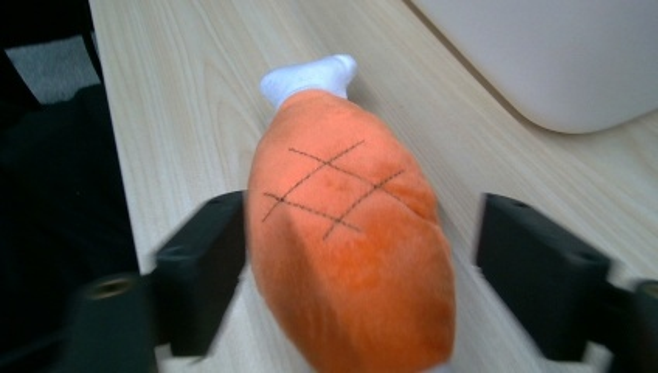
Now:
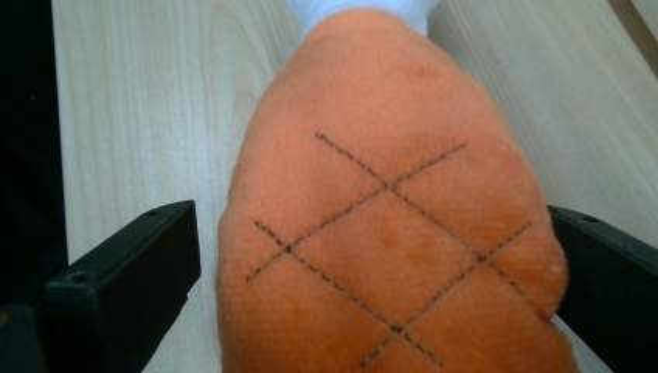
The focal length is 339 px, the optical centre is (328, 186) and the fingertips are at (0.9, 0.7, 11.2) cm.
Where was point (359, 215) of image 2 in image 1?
[313, 177]
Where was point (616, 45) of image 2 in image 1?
[470, 86]
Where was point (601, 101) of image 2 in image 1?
[467, 118]
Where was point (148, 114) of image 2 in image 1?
[183, 174]
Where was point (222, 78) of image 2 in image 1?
[229, 145]
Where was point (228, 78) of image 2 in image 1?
[233, 144]
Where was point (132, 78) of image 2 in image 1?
[170, 154]
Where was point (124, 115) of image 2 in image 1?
[168, 178]
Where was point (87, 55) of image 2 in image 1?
[138, 145]
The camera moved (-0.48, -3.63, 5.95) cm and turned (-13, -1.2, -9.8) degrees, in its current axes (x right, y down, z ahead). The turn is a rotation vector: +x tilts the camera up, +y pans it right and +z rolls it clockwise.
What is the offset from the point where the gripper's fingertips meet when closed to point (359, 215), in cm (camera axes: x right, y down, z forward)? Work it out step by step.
In image 1: (313, 177)
Lens distortion: small
With the camera's turn undone = (313, 177) rotated by (13, 1.2, 9.8) degrees = (328, 97)
Parallax in y = 97 - 215 = -118 px
Pixels from centre = 97 - 186 = -89 px
Depth = (focal length * move down - pixels from centre * move ahead) / parallax = (339 * (-3.63) - (-89) * 5.95) / (-118) = (-1230.57 - (-529.55)) / (-118) = -701.02 / (-118) = 5.9 cm
Right of the camera = (x - centre x) * depth / focal length = (359 - 328) * 5.9 / 339 = 0.5 cm
Down from the camera = (y - centre y) * depth / focal length = (215 - 186) * 5.9 / 339 = 0.5 cm
From the fingertips = (right, down, depth) - fingertips = (0.5, 0.5, 5.9) - (0.9, 0.7, 11.2) = (-0.4, -0.2, -5.3) cm
Would closing now pinch that exact spot? no
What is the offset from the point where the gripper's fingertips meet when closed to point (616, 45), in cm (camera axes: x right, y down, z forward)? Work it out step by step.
In image 1: (470, 86)
Lens distortion: small
With the camera's turn undone = (470, 86) rotated by (13, 1.2, 9.8) degrees = (516, 24)
Parallax in x = 516 - 616 = -100 px
Pixels from centre = 516 - 328 = 188 px
Depth = (focal length * move right - pixels from centre * move ahead) / parallax = (339 * (-0.48) - 188 * 5.95) / (-100) = (-162.72 - 1118.6) / (-100) = -1281.32 / (-100) = 12.8 cm
Right of the camera = (x - centre x) * depth / focal length = (616 - 328) * 12.8 / 339 = 10.9 cm
Down from the camera = (y - centre y) * depth / focal length = (45 - 186) * 12.8 / 339 = -5.3 cm
From the fingertips = (right, down, depth) - fingertips = (10.9, -5.3, 12.8) - (0.9, 0.7, 11.2) = (10.0, -6.0, 1.6) cm
Would closing now pinch that exact spot? no
